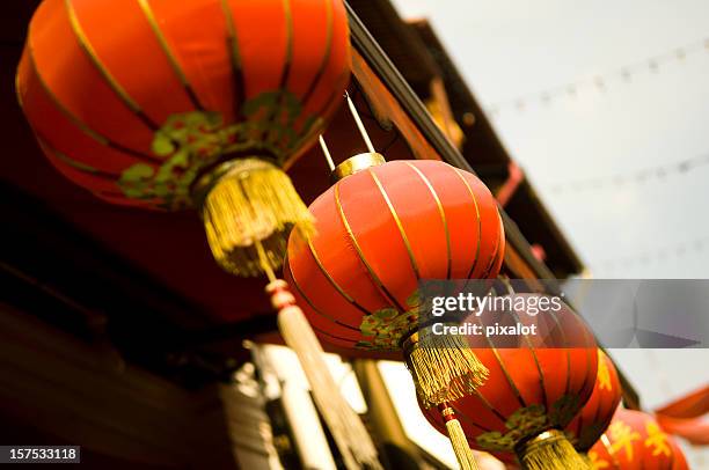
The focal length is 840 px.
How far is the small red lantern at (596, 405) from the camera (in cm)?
302.1
